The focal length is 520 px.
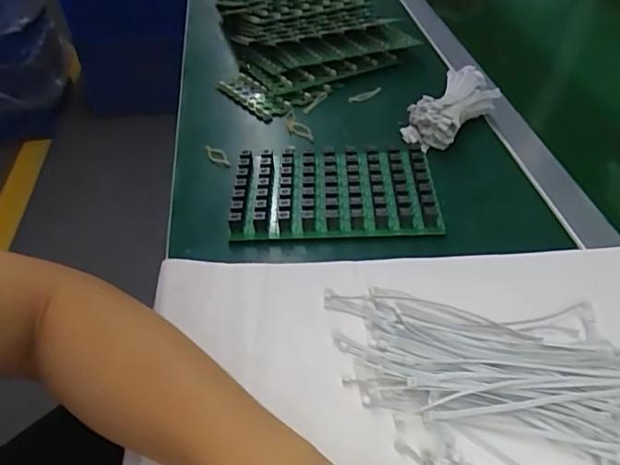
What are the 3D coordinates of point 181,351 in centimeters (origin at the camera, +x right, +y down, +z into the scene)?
(-8.1, 7.5, 32.5)

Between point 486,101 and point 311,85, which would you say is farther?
point 311,85

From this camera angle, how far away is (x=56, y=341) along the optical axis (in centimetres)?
33.4

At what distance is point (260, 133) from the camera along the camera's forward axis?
58.5 centimetres

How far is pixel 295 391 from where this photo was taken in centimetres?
35.4

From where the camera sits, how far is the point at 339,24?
704 mm

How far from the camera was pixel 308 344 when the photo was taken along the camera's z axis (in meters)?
0.380

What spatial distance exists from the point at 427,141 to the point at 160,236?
5.004ft

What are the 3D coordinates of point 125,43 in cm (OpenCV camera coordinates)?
(-61.0, -62.5, 170.7)

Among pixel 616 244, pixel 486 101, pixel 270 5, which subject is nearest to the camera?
pixel 616 244

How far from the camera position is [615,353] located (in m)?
0.354

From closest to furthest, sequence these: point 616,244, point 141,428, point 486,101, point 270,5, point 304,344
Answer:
1. point 141,428
2. point 304,344
3. point 616,244
4. point 486,101
5. point 270,5

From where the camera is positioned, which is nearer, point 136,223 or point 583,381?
point 583,381

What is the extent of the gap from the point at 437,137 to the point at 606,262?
0.651 ft

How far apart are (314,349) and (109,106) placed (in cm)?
173.9

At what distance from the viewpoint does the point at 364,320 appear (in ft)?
1.270

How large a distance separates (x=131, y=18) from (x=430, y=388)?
165.9 centimetres

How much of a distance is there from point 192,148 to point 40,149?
165.1 cm

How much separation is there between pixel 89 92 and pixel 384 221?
5.680 feet

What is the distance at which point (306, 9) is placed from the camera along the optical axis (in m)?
0.739

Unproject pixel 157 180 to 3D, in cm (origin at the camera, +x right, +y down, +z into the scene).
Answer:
(-54.9, -18.7, 185.3)

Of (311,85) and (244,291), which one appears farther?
(311,85)

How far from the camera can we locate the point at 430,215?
453mm
